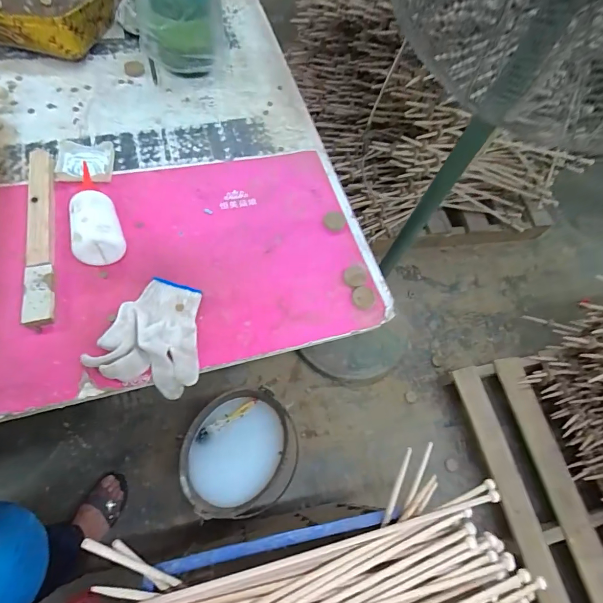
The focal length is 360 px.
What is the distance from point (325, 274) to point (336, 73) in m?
1.05

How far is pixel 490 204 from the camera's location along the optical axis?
137.1 cm

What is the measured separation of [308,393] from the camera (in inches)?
43.44

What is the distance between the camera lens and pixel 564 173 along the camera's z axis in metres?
1.68

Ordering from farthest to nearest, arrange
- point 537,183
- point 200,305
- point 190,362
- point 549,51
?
1. point 537,183
2. point 549,51
3. point 200,305
4. point 190,362

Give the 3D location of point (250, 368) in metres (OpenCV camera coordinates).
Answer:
(-0.155, 0.203, 1.104)

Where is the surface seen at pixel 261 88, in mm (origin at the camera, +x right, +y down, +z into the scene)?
(-78, -417, 712)

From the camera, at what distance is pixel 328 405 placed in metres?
1.10

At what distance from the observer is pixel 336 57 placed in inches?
49.79

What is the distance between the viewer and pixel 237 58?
28.97 inches

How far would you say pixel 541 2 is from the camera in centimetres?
76.8

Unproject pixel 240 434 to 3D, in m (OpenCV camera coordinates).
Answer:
(-0.152, 0.331, 0.905)

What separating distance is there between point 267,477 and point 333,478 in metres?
0.22

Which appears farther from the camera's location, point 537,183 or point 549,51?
point 537,183

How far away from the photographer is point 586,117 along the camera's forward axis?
115.8cm

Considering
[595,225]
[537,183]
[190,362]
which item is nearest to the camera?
[190,362]

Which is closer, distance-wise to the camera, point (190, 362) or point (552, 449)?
point (190, 362)

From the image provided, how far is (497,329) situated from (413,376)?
37.4cm

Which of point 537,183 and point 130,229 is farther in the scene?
point 537,183

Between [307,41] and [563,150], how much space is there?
99.5cm

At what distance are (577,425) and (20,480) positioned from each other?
4.806 feet

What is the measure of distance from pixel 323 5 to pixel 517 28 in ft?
1.96

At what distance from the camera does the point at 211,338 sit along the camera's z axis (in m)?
0.48
